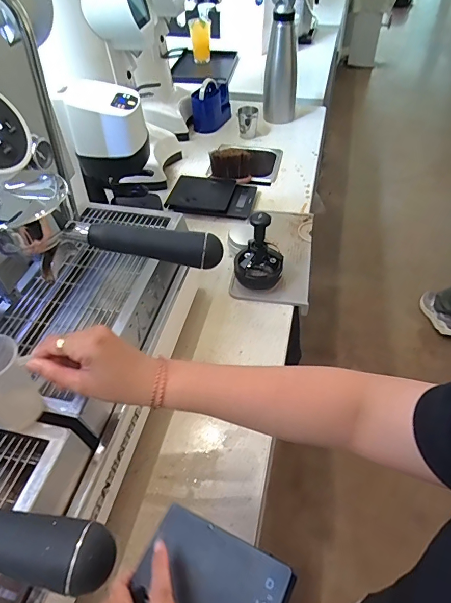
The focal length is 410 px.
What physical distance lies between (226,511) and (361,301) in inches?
49.08

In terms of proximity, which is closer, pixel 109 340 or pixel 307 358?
pixel 109 340

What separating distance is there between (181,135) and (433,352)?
1083 mm

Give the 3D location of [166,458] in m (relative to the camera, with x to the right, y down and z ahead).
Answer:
(-0.077, 0.204, 0.532)

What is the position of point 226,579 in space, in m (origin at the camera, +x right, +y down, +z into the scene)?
(0.001, 0.224, 0.329)

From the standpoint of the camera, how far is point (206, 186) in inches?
34.60

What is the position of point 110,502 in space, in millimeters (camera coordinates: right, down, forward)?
(-134, 235, 481)

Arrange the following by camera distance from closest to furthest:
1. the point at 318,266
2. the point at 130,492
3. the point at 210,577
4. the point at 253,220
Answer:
the point at 210,577 < the point at 130,492 < the point at 253,220 < the point at 318,266

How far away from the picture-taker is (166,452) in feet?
1.762

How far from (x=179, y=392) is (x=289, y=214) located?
56.9 cm

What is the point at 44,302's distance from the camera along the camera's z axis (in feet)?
1.669

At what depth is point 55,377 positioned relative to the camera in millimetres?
360

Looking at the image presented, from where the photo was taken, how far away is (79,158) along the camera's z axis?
71.7cm

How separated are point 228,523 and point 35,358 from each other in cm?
29.2

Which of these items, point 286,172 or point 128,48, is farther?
point 286,172

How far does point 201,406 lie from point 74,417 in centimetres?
12.9

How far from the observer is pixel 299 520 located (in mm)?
1115

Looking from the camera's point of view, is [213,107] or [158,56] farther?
[213,107]

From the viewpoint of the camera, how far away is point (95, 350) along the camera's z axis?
35.2 cm

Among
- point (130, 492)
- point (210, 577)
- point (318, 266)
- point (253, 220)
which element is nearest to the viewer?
point (210, 577)

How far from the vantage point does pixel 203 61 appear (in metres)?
1.392

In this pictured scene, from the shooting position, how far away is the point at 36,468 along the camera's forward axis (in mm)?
370

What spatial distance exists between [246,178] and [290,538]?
950 millimetres
